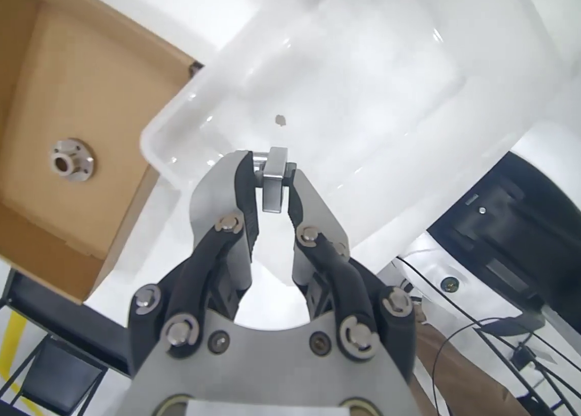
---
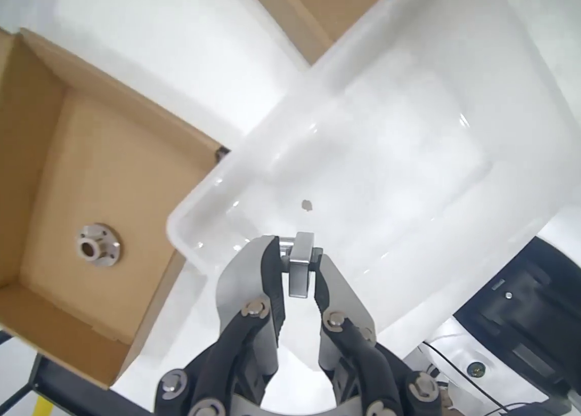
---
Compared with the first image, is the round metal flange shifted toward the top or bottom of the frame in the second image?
bottom
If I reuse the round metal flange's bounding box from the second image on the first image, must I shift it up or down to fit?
up
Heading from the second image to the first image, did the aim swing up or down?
down
